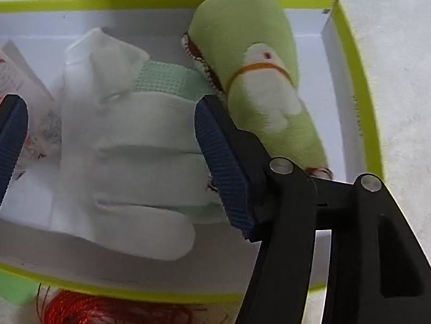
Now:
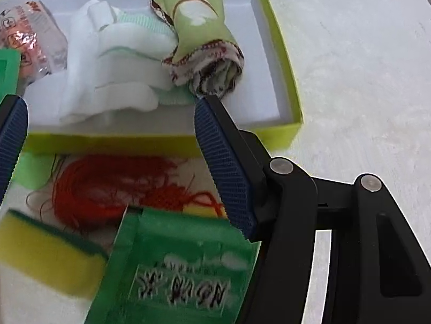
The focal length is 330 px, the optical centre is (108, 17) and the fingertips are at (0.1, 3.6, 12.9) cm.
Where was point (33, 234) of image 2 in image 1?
out of view
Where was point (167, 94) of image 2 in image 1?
[205, 211]
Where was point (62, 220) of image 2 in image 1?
out of view
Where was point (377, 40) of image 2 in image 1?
out of view
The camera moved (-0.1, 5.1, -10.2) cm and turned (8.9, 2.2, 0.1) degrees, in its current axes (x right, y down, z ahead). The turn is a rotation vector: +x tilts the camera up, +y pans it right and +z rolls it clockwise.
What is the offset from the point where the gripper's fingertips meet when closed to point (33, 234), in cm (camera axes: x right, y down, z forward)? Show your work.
Match in image 1: out of view, so can't triangulate
Depth ≈ 12.2 cm
Right of the camera ≈ -3.4 cm
Down from the camera ≈ 9.8 cm
From the fingertips = (right, down, depth) − fingertips = (-3.4, 9.8, 12.2) − (0.1, 3.6, 12.9) = (-3.5, 6.2, -0.7) cm
Between the fingers? no
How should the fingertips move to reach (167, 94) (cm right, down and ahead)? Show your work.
Match in image 1: (205, 211)
Lens distortion: too large to triangulate
Depth ≈ 21.0 cm
Right of the camera ≈ 3.9 cm
Down from the camera ≈ 5.1 cm
From the fingertips = (right, down, depth) − fingertips = (3.9, 5.1, 21.0) − (0.1, 3.6, 12.9) = (3.8, 1.5, 8.1) cm
Between the fingers? no
